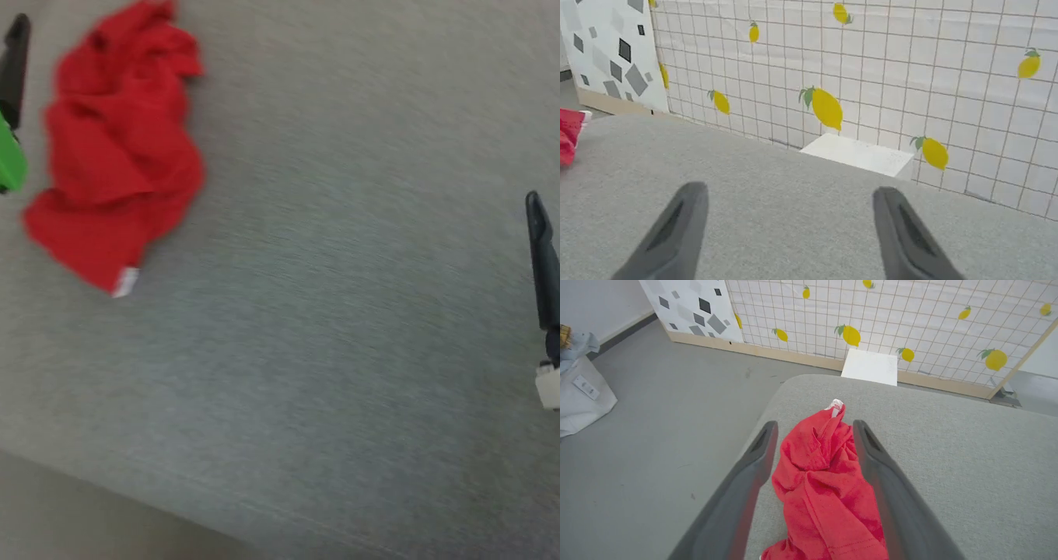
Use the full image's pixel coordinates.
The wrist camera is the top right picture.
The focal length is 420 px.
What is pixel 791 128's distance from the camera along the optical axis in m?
1.046

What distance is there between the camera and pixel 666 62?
1.200 metres

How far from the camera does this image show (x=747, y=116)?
3.646 feet

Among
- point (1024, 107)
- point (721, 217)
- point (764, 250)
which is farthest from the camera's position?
point (1024, 107)

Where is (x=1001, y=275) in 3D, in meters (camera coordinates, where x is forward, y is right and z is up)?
(0.260, 0.117, -0.083)

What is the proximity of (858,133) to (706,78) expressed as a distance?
0.463m

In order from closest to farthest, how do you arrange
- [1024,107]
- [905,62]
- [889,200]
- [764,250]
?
1. [889,200]
2. [764,250]
3. [1024,107]
4. [905,62]

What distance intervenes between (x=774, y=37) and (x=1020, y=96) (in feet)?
1.695

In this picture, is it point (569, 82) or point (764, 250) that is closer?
point (764, 250)

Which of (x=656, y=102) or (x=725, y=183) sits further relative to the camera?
(x=656, y=102)

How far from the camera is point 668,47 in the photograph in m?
1.175

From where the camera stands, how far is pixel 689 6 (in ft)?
3.520

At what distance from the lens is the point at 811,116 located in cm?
99.6

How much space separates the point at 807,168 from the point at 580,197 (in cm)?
20.1

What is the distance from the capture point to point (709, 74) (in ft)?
3.709

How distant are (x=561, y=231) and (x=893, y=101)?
0.694m

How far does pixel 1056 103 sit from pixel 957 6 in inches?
8.96

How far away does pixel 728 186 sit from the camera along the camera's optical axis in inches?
13.87

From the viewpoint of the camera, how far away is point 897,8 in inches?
31.56

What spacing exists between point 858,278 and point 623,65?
50.19 inches

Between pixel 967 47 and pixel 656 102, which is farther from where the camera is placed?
pixel 656 102

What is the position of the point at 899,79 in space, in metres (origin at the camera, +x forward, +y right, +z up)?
(0.848, 0.178, 0.119)

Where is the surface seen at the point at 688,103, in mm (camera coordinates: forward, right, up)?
(1218, -352, 107)
